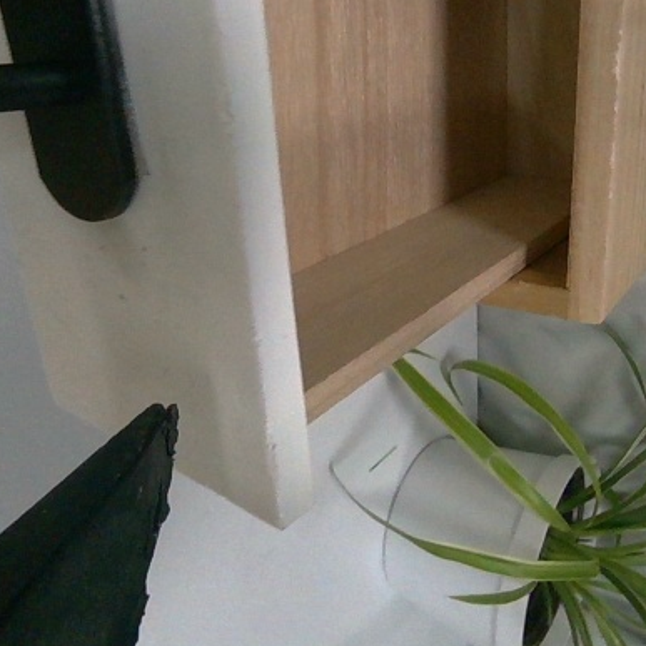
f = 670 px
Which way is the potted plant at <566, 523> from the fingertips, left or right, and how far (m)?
It comes to 0.13 m right.
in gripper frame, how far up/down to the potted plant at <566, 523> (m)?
Move the gripper 0.33 m down.
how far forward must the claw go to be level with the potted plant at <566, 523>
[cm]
About 24 cm.
